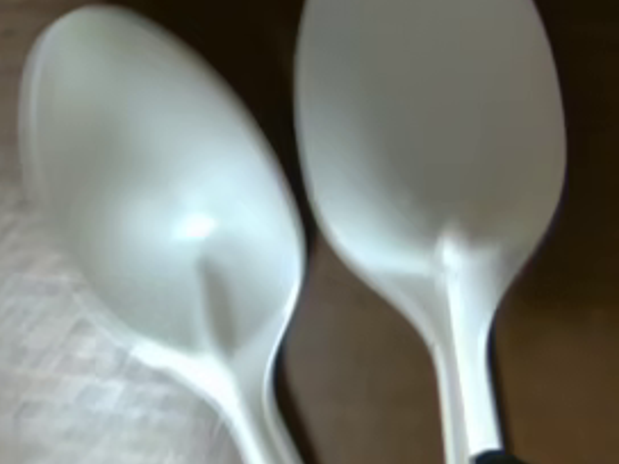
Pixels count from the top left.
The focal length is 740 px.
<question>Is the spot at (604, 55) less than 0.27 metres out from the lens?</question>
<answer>Yep.</answer>
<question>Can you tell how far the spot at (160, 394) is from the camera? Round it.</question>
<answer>~0.14 metres.</answer>
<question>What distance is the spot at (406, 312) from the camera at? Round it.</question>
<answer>~0.13 metres.</answer>
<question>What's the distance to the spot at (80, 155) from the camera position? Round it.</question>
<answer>~0.12 metres.</answer>
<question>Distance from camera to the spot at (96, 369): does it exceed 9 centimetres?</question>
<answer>Yep.</answer>
